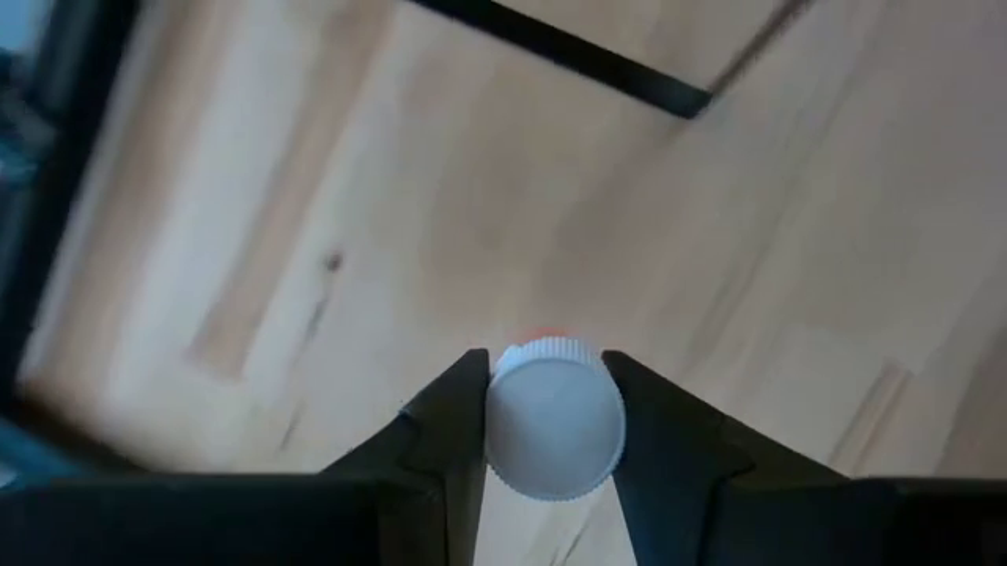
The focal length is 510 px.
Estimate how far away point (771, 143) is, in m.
0.173
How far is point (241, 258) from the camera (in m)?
0.204
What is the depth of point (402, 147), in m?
0.192
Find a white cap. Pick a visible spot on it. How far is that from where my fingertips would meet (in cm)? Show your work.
Where the fingertips would meet: at (554, 376), depth ≈ 11.0 cm
White cap: at (551, 425), depth ≈ 8.8 cm
Forward = object depth − fingertip depth = 8.8 − 11.0 = -2.2 cm
Right of the fingertips ≈ -0.3 cm
Down from the fingertips ≈ 0.5 cm
Distance = √(forward² + right² + down²) = √((-2.2)² + (-0.3)² + 0.5²) = 2.3 cm
